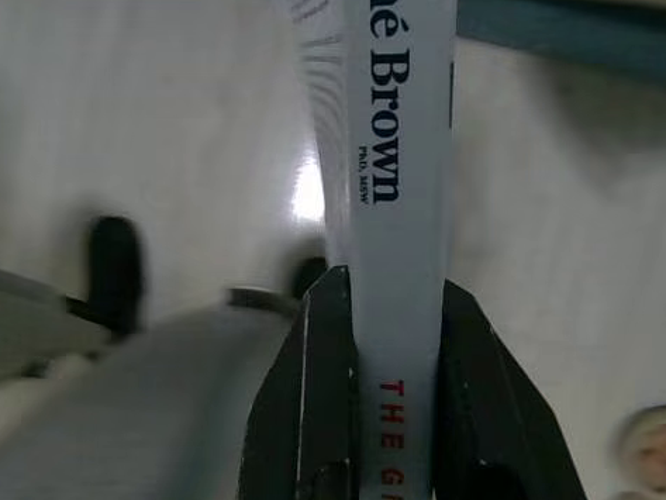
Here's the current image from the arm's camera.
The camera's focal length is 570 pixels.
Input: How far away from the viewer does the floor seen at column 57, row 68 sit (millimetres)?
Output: About 635 mm.
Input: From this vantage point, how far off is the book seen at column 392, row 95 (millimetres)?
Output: About 64 mm.
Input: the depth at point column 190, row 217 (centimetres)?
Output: About 63.5 cm.
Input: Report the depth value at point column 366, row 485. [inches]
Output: About 3.3 in.
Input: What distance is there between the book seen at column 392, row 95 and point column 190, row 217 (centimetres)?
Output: About 59.4 cm.
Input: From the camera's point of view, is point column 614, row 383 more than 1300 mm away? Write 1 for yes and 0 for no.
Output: 0
